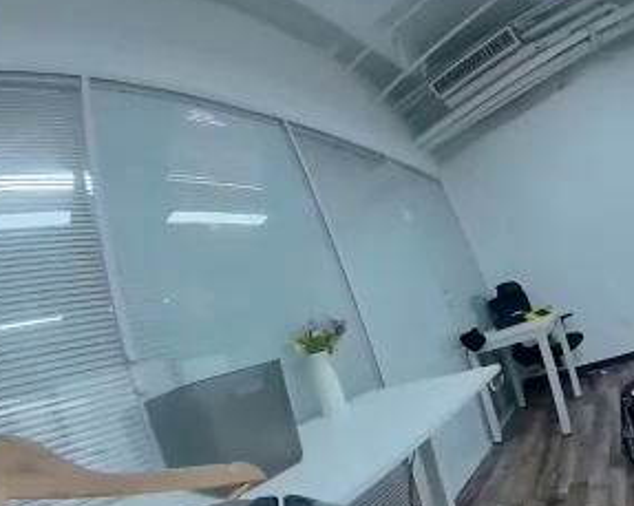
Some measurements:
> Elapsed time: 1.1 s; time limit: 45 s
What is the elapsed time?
The elapsed time is 1.1 s.
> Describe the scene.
This is a tilted view of an office-like room with glass partitions, blinds and a dark wood-look floor. A white table in front holds a grey panel-like object and a white vase of flowers, with a tan wooden object in the foreground. Another white desk with a black chair stands near the far wall.
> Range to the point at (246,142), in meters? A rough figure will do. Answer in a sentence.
Seen from the camera, the point at (246,142) lies at a depth of 1.7 metres.
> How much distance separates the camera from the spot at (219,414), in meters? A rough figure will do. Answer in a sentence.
Measured from the camera, the spot at (219,414) is 0.6 metres away.
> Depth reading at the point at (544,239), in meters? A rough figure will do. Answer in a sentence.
The depth of the point at (544,239) is 3.0 metres.
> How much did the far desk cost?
I can't tell the desk's price from the photo.
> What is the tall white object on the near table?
A vase holding flowers
